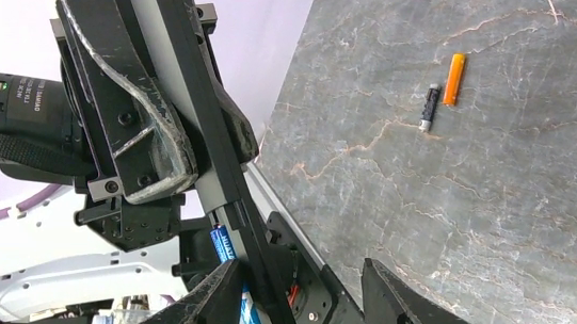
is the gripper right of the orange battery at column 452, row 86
no
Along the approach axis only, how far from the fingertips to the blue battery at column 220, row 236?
1.2 centimetres
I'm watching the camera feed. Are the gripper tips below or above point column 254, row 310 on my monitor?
above
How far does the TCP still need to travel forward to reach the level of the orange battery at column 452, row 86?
22.7 centimetres
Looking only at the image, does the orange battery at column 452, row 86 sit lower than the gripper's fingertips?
no
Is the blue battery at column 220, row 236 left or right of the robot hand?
left
